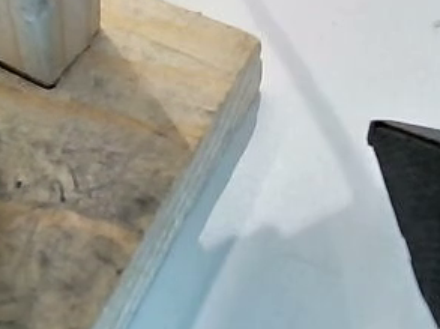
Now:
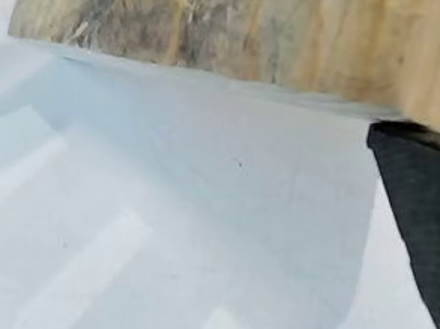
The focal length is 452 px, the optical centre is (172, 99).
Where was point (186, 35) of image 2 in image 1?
moved
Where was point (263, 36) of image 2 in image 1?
moved
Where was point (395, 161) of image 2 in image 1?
on the gripper
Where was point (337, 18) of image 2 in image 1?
moved
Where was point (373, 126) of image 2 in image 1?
on the gripper
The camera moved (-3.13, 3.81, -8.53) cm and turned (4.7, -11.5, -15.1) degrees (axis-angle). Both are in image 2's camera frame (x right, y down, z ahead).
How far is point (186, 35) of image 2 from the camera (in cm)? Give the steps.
In image 1: it moved, so can't triangulate
Depth: about 9.6 cm
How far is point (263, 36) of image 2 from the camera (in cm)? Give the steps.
In image 1: it moved, so can't triangulate
Depth: about 8.2 cm
